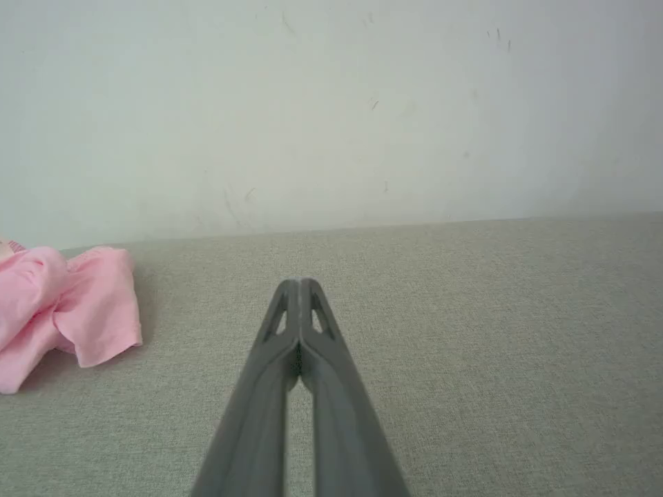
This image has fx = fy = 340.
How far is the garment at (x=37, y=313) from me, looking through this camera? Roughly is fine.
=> Roughly 236 mm from the viewpoint.
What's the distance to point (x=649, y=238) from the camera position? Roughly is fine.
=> Close to 401 mm.
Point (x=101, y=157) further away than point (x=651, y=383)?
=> Yes.
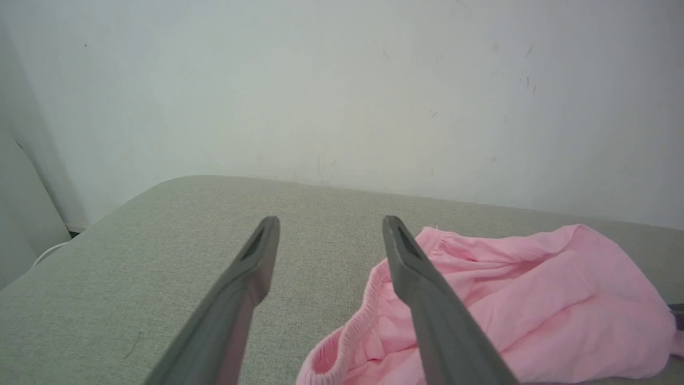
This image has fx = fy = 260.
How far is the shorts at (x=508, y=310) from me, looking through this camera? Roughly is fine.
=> Roughly 212 mm from the viewpoint.
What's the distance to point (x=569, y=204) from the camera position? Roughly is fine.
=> Close to 596 mm.
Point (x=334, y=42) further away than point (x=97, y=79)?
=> No.
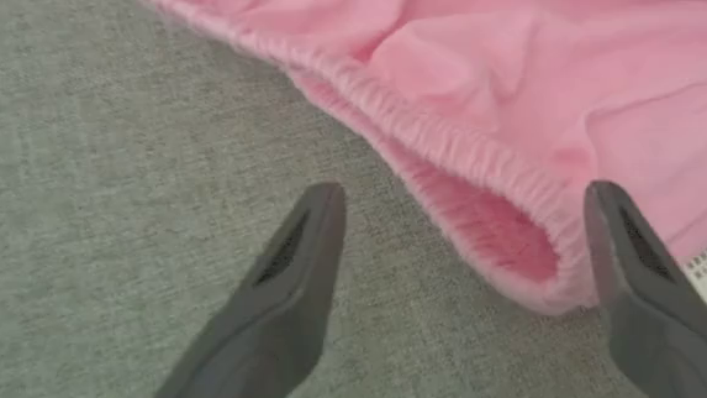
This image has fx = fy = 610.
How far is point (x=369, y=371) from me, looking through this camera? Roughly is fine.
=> Roughly 135 mm from the viewpoint.
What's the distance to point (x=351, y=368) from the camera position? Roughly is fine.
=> Close to 135 mm.
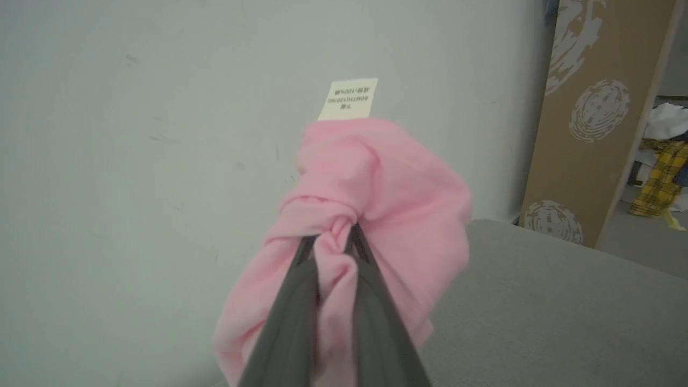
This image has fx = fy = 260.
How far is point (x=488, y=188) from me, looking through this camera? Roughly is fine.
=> Roughly 840 mm from the viewpoint.
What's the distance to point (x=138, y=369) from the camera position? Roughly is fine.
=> Close to 405 mm.
